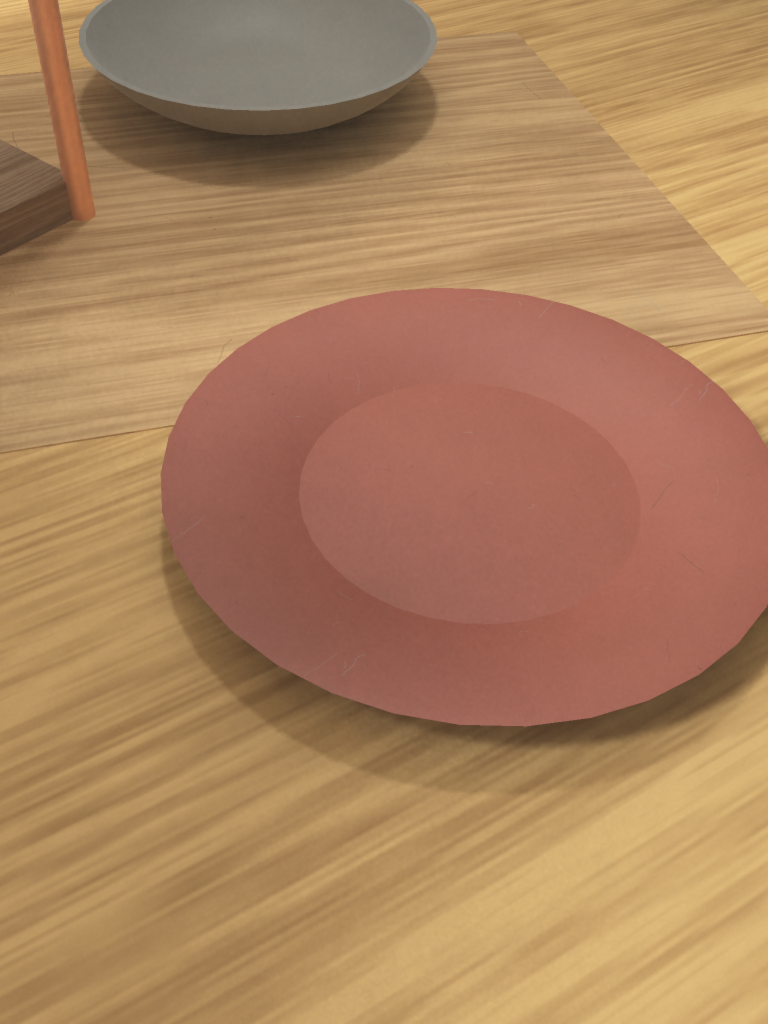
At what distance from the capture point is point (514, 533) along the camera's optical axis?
0.305 m

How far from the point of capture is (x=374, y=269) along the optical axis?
403mm

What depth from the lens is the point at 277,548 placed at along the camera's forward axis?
0.953 feet

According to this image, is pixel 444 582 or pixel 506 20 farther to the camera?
pixel 506 20

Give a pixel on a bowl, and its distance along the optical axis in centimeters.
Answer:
(258, 58), 52.0 centimeters

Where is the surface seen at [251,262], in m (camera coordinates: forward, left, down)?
(0.404, 0.050, -0.093)

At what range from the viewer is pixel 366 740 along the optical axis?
0.857ft

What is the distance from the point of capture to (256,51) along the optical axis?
20.69 inches

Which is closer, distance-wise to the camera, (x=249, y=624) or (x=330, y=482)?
(x=249, y=624)

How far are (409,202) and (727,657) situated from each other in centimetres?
23.9

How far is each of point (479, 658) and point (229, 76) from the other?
352mm

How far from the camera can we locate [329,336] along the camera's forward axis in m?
0.352

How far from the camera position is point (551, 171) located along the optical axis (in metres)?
0.460

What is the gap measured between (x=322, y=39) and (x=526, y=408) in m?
0.281

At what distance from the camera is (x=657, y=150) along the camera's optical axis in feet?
1.567

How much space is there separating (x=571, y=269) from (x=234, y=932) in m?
0.275

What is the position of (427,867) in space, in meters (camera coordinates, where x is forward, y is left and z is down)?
(0.239, -0.010, 0.079)

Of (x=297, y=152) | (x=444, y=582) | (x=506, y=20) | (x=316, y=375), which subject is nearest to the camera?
(x=444, y=582)
